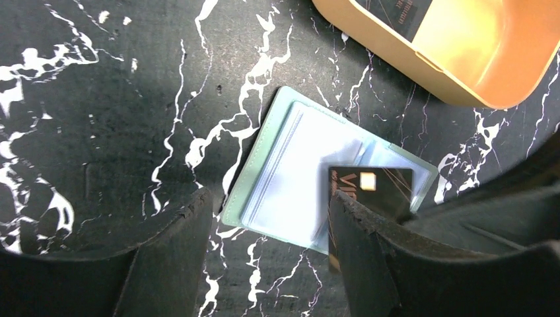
Give me the side offset to the tan tray at (473, 47), measured from the fingertips. Answer: Right 16.0 centimetres.
Are the gripper fingertips closer than 4 centimetres to the card at (378, 186)? Answer: Nope.
Question for the scene: gripper goes 17 centimetres ahead in its facing direction — is the tan tray at (473, 47) still beyond it? Answer: Nope.
